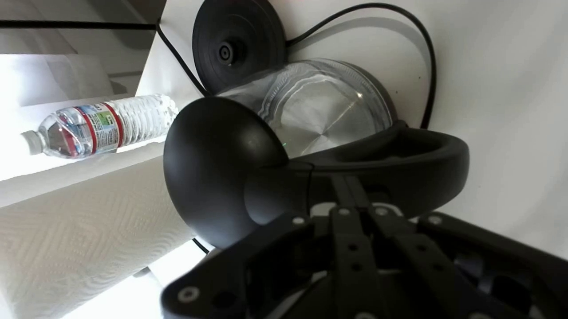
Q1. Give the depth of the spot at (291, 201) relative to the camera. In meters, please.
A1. 0.178 m.

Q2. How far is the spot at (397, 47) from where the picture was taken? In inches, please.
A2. 12.5 in.

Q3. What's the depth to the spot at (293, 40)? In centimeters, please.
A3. 37.4 cm.

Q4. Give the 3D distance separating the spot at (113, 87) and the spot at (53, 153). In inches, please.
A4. 32.8 in.

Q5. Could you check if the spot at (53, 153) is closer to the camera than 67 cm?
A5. Yes.

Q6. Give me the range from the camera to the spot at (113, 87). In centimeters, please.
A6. 113.4 cm.

